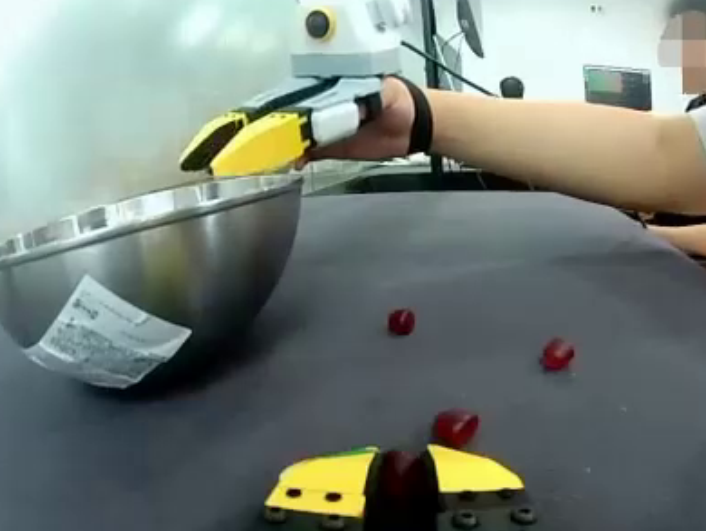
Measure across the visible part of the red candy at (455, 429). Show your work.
Real size ≈ 1.7 cm
Edges: (431, 429), (477, 429)
Size in the image = 477 − 431 = 46 px
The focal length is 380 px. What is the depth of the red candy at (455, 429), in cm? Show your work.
Depth = focal length × real size / size in the image = 380 × 1.7 / 46 = 14.0 cm
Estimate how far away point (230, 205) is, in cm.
12.7
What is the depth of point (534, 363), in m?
0.176
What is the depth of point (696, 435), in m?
0.109
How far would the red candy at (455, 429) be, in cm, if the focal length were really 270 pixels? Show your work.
Depth = focal length × real size / size in the image = 270 × 1.7 / 46 = 10.0 cm
